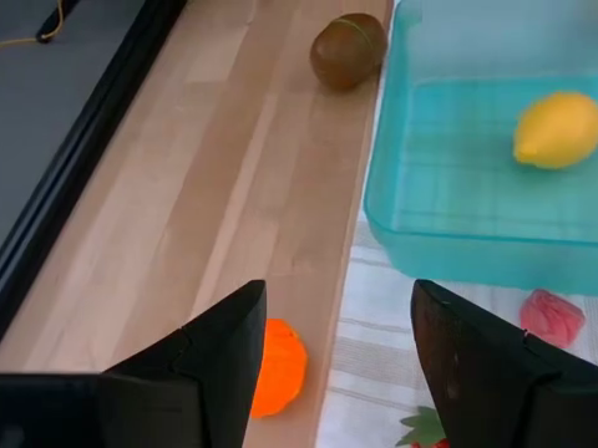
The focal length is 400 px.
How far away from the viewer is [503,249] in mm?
174

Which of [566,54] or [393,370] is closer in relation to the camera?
[393,370]

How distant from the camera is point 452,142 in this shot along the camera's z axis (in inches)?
11.10

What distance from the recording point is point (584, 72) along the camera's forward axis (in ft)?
0.924

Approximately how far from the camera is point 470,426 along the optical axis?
7.5cm

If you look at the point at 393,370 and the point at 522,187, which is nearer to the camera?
the point at 393,370

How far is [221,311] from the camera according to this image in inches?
3.27

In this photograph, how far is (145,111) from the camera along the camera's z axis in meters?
0.393

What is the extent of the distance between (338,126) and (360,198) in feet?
0.240

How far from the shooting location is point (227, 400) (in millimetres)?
71

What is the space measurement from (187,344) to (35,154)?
2.249m

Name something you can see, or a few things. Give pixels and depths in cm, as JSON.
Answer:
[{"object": "orange", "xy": [278, 366], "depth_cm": 20.2}]

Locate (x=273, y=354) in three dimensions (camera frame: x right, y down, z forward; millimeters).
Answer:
(-13, 66, 204)

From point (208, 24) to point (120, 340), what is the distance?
0.348 metres

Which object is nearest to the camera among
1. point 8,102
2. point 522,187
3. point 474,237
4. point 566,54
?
point 474,237

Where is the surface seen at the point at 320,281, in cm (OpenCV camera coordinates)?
(1.4, 3.6, 25.3)

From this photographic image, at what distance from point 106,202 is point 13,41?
3.084 m

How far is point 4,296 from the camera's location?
0.963 ft
